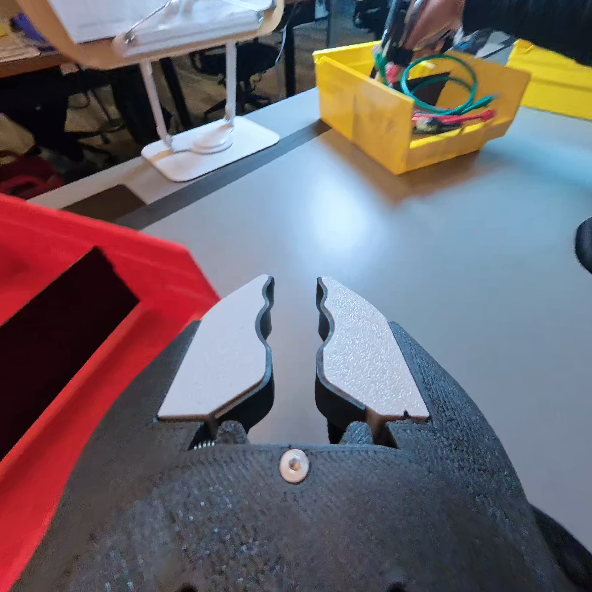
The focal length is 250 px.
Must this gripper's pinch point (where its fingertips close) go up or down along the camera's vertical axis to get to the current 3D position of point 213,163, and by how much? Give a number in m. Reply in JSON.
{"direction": "up", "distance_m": 0.221}

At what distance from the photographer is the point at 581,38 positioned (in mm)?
291

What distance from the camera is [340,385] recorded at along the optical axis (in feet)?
0.230

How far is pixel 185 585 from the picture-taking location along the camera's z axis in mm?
37

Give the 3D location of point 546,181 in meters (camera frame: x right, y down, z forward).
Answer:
(0.383, -0.175, 0.379)

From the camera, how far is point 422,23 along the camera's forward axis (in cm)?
38.5

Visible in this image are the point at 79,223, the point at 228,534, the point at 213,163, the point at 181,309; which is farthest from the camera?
the point at 213,163

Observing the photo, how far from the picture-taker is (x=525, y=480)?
0.571 ft

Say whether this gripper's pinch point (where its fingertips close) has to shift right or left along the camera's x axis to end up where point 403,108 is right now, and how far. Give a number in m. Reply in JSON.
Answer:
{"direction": "right", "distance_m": 0.142}

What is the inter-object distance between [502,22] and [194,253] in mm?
511

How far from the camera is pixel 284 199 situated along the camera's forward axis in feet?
1.221

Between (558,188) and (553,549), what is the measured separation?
0.450 m

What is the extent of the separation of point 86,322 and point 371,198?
370 mm

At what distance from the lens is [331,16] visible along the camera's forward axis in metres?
0.617

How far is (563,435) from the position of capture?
7.43 inches

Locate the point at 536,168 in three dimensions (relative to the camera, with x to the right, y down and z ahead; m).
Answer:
(0.388, -0.205, 0.400)

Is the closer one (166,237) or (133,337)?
(133,337)

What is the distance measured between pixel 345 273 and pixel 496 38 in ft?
4.660

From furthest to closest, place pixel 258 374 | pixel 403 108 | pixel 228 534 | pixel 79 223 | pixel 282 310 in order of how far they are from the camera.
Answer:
pixel 403 108, pixel 282 310, pixel 79 223, pixel 258 374, pixel 228 534

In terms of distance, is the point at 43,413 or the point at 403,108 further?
the point at 403,108

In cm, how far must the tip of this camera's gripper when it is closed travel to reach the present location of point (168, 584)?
12.1

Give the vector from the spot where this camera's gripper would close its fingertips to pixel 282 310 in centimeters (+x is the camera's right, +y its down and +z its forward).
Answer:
(-1.4, 2.4, 11.6)

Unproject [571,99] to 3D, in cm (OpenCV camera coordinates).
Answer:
(57.6, -41.2, 52.0)

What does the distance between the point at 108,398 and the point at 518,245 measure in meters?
0.465

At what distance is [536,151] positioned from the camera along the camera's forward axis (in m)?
0.431

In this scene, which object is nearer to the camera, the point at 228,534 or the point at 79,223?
the point at 228,534

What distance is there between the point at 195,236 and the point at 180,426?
0.310 metres
